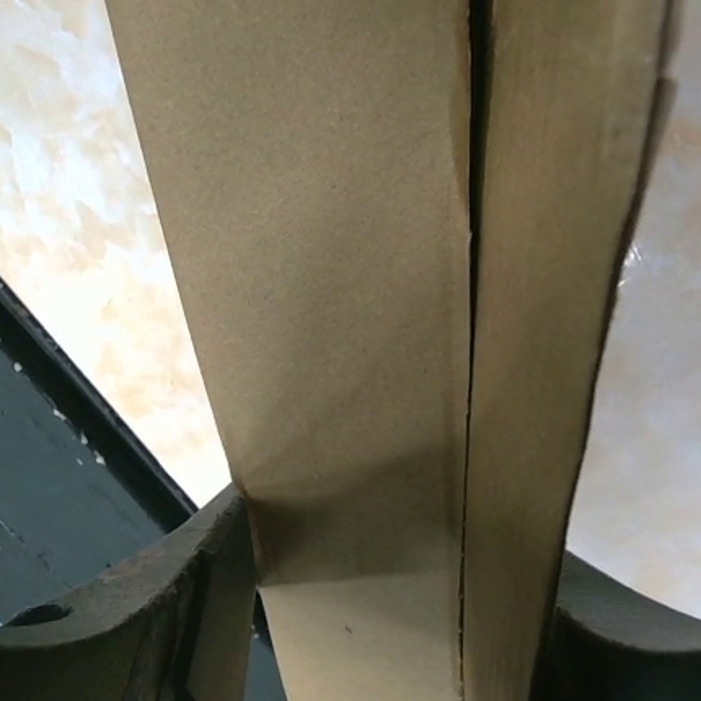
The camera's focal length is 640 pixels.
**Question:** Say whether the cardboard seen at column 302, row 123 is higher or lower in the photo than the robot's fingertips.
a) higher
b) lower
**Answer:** a

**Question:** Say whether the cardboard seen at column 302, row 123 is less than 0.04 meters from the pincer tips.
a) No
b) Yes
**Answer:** a

